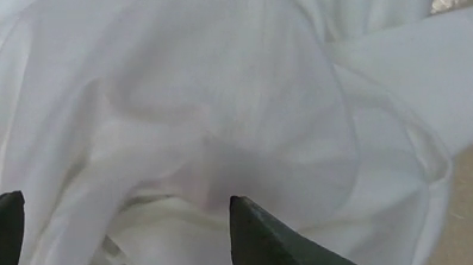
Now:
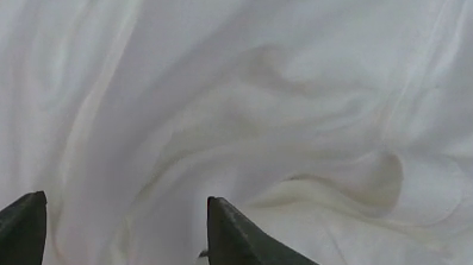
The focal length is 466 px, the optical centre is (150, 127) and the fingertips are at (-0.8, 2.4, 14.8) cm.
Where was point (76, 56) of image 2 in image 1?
out of view
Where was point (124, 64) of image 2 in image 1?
[19, 112]
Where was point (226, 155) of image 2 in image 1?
[103, 179]
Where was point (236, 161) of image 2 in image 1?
[111, 184]
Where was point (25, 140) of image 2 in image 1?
out of view
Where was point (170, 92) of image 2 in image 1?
[52, 130]
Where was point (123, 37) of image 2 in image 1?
[17, 90]
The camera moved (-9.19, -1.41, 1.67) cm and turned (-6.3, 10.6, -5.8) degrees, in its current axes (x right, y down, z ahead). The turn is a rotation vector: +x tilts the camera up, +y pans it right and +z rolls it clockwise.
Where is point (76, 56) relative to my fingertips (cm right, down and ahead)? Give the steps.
Same point in image 1: out of view, so can't triangulate
Depth by eye: about 19.8 cm
Right of the camera = (x - centre x) * depth / focal length = (76 - 150) * 19.8 / 466 = -3.1 cm
Down from the camera = (y - centre y) * depth / focal length = (56 - 127) * 19.8 / 466 = -3.0 cm
Offset = (right, down, depth) - fingertips = (-3.1, -3.0, 19.8) - (-0.8, 2.4, 14.8) = (-2.3, -5.4, 5.0) cm
Between the fingers? no
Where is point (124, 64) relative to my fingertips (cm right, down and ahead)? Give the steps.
Same point in image 1: (19, 112)
Lens distortion: small
With the camera's turn undone = (19, 112) rotated by (6.3, -10.6, 5.8) degrees = (-77, 38)
Shift in x = -77 - 124 = -201 px
Pixels from centre = -77 - 150 = -227 px
Depth = (focal length * move right - pixels from centre * move ahead) / shift = (466 * (-9.19) - (-227) * 1.67) / (-201) = (-4282.54 - (-379.09)) / (-201) = -3903.45 / (-201) = 19.4 cm
Right of the camera = (x - centre x) * depth / focal length = (124 - 150) * 19.4 / 466 = -1.1 cm
Down from the camera = (y - centre y) * depth / focal length = (64 - 127) * 19.4 / 466 = -2.6 cm
Offset = (right, down, depth) - fingertips = (-1.1, -2.6, 19.4) - (-0.8, 2.4, 14.8) = (-0.3, -5.0, 4.6) cm
Between the fingers? no
